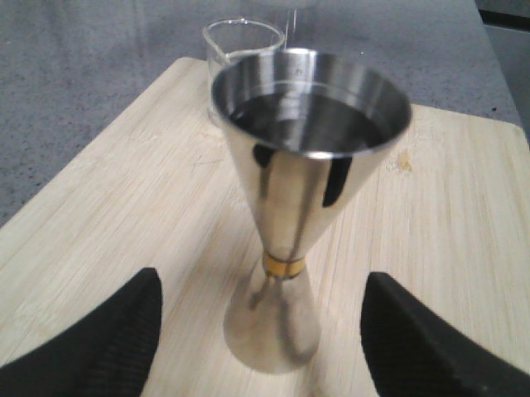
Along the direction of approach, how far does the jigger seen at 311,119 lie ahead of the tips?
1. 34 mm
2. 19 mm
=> 2. 19 mm
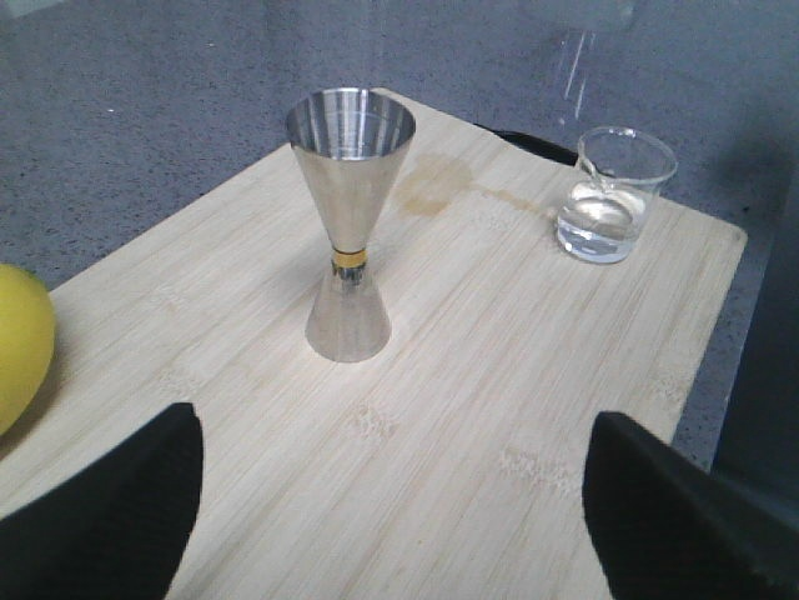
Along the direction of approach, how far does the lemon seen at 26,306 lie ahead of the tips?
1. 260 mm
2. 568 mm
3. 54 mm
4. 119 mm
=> 4. 119 mm
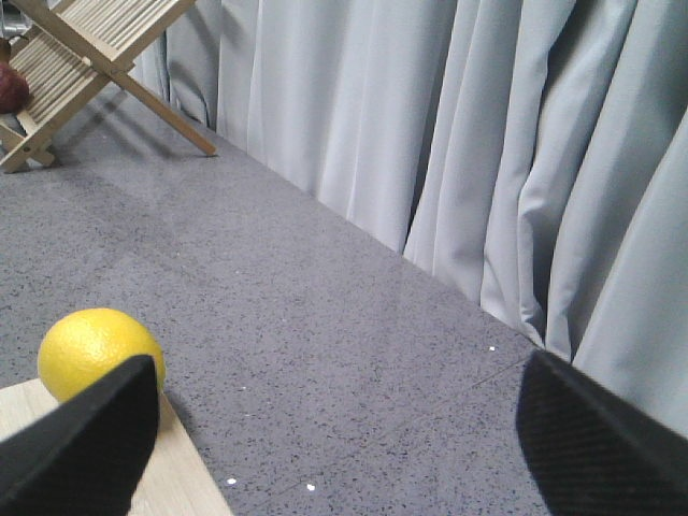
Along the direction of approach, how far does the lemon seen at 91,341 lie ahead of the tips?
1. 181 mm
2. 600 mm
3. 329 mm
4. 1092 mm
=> 1. 181 mm
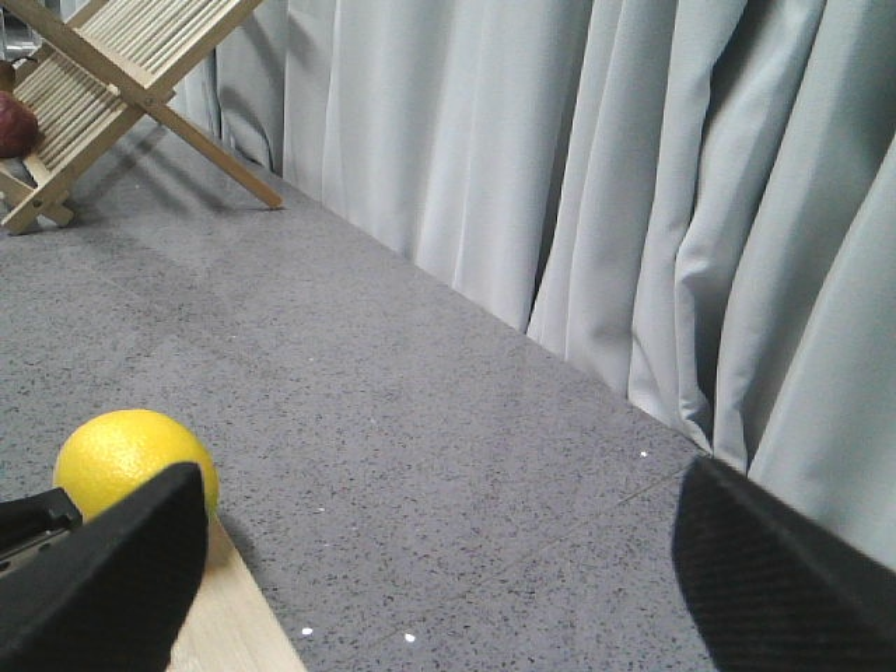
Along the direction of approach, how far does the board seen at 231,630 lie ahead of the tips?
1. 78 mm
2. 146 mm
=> 2. 146 mm
